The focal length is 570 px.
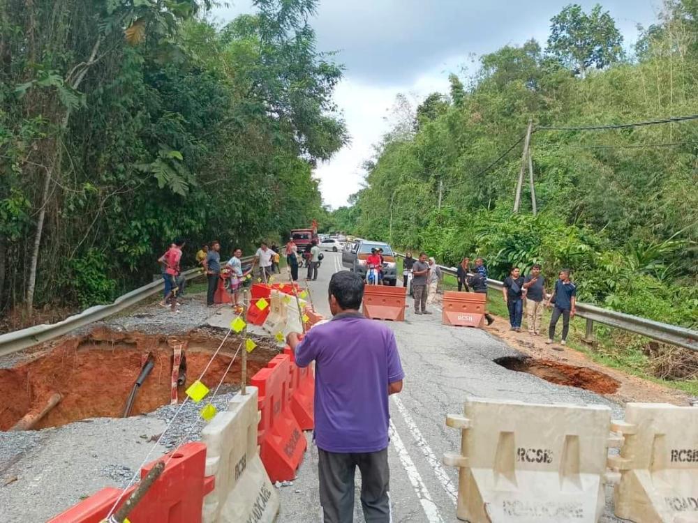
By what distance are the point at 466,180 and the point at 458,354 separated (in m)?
27.1

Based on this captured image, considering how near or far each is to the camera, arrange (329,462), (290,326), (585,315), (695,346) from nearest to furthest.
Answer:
1. (329,462)
2. (695,346)
3. (290,326)
4. (585,315)

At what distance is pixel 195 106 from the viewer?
642 inches

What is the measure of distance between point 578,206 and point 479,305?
39.1 feet

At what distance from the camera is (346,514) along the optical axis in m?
3.42

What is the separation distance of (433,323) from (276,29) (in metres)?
14.1

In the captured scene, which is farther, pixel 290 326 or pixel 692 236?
pixel 692 236

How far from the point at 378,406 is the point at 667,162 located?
20992mm

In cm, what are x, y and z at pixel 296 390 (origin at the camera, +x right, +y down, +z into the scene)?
(-59, 144, 633)

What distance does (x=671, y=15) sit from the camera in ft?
84.4

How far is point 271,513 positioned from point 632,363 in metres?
10.3

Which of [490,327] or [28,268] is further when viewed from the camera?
[490,327]

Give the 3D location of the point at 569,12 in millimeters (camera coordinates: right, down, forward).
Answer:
(22684, -25632, 58469)

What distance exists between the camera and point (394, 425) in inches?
257

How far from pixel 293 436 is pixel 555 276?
15559 millimetres

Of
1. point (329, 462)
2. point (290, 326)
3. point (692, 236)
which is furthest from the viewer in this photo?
point (692, 236)

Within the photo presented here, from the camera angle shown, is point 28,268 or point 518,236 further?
point 518,236

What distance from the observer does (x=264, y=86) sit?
69.5 ft

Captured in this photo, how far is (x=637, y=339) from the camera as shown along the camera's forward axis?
13.5m

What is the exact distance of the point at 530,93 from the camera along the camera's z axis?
41.3 m

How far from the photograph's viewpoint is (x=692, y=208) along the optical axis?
59.4 feet

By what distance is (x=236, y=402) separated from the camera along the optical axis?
163 inches

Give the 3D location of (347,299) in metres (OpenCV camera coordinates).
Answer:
(-0.01, 0.23, 3.40)
